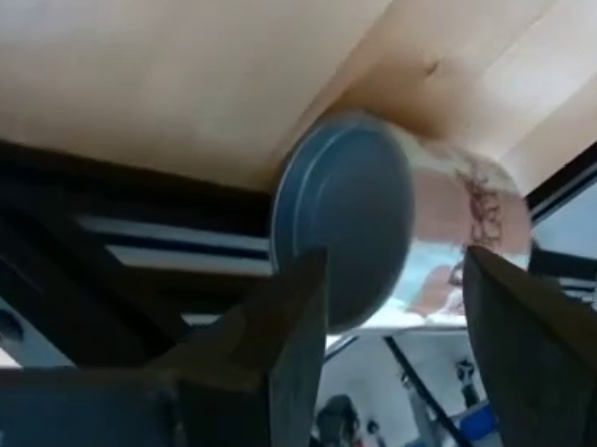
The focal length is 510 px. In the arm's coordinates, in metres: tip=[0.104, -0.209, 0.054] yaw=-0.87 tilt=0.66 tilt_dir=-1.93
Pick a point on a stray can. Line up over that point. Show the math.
Stray can: pixel (393, 200)
Going straight down, the gripper lands at: (304, 82)
Gap right in the picture ≈ 0.013 m
Gap up in the picture ≈ -0.019 m
Picture right, in the arm's axes = (cos(yaw), sin(yaw)) = (cos(-0.87), sin(-0.87)) = (0.645, -0.764)
Picture up, in the arm's axes = (-sin(yaw), cos(yaw)) = (0.764, 0.645)
Move = gap right × picture right + gap up × picture up = 0.013 × (0.645, -0.764) + (-0.019) × (0.764, 0.645) = (-0.006, -0.022) m
New position = tip + move = (0.104, -0.209) + (-0.006, -0.022) = (0.098, -0.231) m
Distance to move = √((-0.006)² + (-0.022)²) = 0.023 m
Lined up before the move (within 0.02 m)? 0.023 ≥ 0.02, so no
